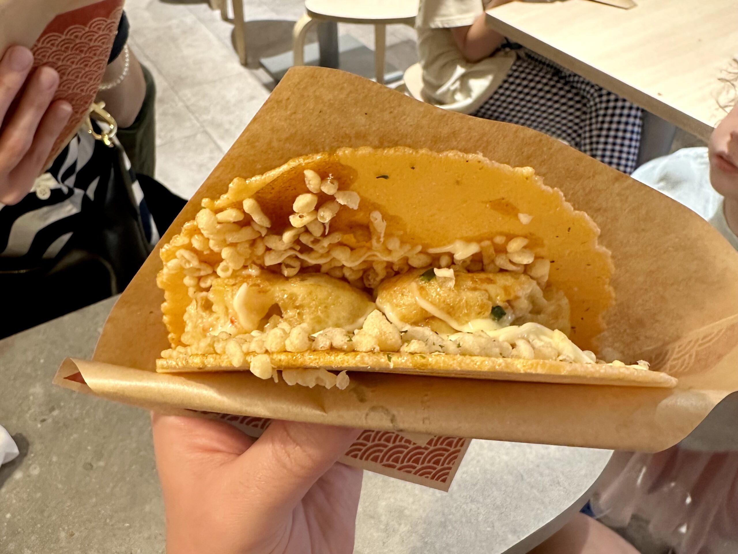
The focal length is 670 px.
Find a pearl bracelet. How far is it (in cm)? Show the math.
Position in the image: (122, 74)
Opposite edges: (108, 89), (130, 51)
Span in pixels = √((130 - 108)² + (89 - 51)²) = 44 px
Real span ≈ 3.2 cm
Depth = focal length · real span / span in pixels = 670 · 3.2 / 44 = 48.7 cm
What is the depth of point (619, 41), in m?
0.548
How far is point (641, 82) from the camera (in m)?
0.504
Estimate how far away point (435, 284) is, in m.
0.243
